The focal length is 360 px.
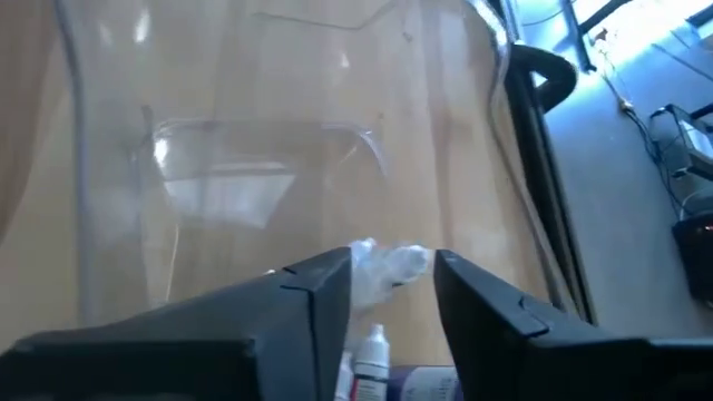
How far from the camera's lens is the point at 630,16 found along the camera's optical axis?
2845 mm

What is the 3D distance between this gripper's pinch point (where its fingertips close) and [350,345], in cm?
8.8

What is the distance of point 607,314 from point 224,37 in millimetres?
1886

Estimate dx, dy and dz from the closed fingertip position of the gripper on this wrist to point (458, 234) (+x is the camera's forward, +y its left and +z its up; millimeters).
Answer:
(139, -55, -5)

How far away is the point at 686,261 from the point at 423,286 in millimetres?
2556

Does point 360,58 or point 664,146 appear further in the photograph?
point 664,146

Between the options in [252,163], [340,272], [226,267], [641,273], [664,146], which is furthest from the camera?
[664,146]

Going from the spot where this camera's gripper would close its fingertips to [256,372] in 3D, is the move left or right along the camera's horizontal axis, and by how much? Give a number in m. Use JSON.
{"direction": "left", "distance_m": 0.021}

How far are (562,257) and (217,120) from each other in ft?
0.86

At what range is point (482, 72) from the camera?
337 millimetres

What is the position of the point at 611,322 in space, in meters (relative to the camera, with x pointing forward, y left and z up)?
(1.565, -1.085, -0.537)

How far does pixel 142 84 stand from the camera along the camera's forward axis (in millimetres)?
188

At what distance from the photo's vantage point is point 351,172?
22.7 cm

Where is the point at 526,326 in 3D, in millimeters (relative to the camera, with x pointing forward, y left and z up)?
(61, -28, -22)

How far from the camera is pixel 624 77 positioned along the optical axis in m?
2.53

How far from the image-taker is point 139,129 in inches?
7.04

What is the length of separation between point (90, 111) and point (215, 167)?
6.2cm

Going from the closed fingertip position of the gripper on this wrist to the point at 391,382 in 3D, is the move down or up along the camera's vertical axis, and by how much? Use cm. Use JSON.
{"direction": "down", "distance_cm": 6.7}

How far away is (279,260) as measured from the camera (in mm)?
186

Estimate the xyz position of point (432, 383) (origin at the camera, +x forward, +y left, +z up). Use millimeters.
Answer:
(146, -28, -75)

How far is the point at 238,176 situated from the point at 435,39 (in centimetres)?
22.5

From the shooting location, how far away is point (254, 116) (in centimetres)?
21.1

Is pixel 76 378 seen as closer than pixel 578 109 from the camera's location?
Yes

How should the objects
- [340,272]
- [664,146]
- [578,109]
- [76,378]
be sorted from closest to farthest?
[76,378] → [340,272] → [578,109] → [664,146]

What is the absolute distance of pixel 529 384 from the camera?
0.187ft

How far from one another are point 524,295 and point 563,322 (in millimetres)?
12

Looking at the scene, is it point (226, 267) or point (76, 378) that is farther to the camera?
point (226, 267)
